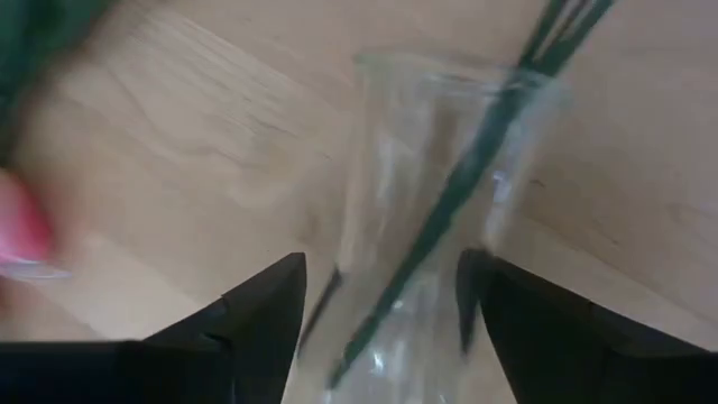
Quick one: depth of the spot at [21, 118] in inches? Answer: 5 in
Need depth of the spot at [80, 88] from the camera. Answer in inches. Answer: 5 in
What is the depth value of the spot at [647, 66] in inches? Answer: 3 in
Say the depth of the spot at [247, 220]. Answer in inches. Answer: 5 in
